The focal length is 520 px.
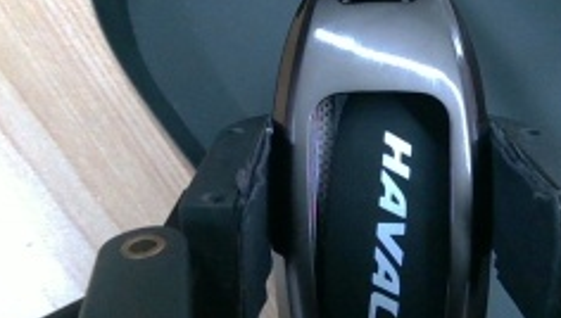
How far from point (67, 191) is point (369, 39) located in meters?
0.12

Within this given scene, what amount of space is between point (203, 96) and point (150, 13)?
3.4 centimetres

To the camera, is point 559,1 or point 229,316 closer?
point 229,316

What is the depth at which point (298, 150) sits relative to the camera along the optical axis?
0.297 ft

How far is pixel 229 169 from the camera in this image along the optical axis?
0.08m

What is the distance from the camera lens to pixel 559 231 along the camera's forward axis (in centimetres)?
6.8

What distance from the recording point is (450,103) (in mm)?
86

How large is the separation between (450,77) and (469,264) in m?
0.03

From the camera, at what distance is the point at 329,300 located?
9.2 centimetres

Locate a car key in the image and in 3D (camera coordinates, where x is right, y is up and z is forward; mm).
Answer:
[379,224], at (17, -11, 89)

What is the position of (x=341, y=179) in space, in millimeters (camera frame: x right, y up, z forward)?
(11, -3, 90)

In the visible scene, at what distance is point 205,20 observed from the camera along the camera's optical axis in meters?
0.17

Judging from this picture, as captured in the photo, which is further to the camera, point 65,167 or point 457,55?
point 65,167

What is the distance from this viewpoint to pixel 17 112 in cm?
17.7

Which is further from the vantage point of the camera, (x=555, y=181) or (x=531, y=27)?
(x=531, y=27)

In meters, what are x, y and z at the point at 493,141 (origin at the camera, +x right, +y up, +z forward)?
(0.038, 0.003, 0.089)

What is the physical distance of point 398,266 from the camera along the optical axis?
8.9 cm
